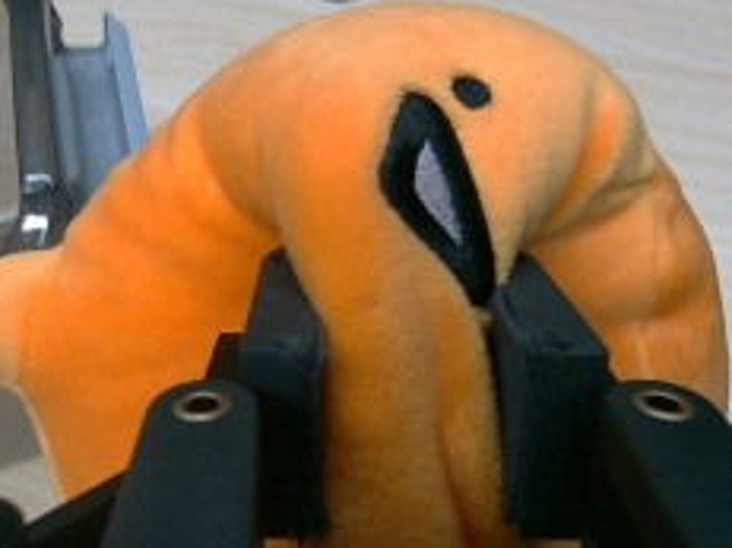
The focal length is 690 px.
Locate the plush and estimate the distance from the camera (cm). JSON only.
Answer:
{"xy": [346, 188], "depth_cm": 7.9}

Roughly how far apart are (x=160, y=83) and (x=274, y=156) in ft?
1.047

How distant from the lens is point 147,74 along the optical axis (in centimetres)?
37.8

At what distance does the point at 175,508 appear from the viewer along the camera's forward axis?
0.184 ft

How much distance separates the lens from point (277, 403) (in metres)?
0.075

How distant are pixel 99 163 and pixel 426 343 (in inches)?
6.11

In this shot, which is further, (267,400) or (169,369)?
(169,369)

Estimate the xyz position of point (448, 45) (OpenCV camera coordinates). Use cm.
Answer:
(1.0, -2.9, 8.8)

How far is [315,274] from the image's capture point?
82 millimetres

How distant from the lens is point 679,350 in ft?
0.330

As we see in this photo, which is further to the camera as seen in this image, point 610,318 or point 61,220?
point 61,220

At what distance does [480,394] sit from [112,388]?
0.208 feet

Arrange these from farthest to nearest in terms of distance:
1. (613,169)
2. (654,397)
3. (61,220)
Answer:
(61,220), (613,169), (654,397)

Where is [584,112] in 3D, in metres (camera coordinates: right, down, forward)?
(0.028, -0.021, 0.091)

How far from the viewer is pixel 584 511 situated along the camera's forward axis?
0.077m

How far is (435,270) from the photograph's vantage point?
8.0cm

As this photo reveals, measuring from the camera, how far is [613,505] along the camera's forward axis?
0.234 ft

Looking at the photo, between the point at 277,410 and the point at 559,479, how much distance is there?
1.25 inches
